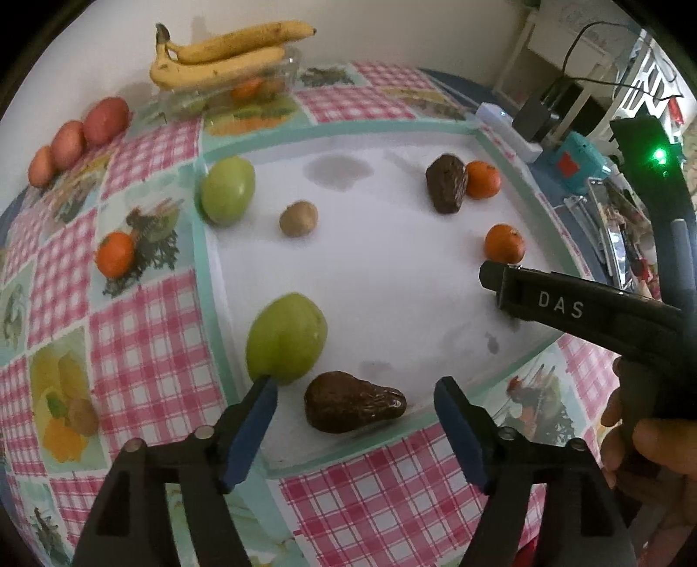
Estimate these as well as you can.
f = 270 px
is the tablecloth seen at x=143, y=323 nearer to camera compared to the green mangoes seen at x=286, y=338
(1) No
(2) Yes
(1)

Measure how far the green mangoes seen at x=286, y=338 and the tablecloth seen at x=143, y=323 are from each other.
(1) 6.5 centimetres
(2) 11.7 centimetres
(2)

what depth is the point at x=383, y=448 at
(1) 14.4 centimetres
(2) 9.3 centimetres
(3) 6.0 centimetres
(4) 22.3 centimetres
(1)

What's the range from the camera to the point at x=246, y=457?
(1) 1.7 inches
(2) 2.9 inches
(2)

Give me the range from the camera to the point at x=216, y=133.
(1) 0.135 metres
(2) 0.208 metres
(2)

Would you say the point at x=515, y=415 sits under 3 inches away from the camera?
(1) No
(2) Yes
(1)

